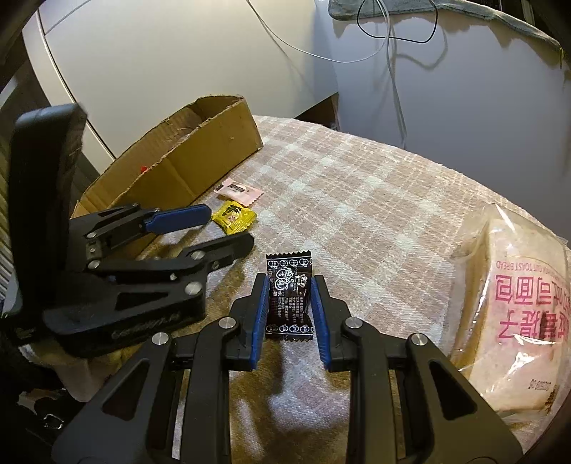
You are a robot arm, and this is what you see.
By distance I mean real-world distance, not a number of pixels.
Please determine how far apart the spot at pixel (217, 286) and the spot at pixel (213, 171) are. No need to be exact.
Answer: 12 centimetres
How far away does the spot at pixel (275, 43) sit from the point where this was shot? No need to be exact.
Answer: 39 centimetres
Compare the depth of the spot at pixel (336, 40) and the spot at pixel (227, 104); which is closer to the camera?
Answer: the spot at pixel (227, 104)
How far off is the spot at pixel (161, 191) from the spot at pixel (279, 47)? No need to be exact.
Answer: 47 centimetres
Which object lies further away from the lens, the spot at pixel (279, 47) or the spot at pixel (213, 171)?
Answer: the spot at pixel (279, 47)
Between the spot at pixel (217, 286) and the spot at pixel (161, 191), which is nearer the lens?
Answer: the spot at pixel (217, 286)
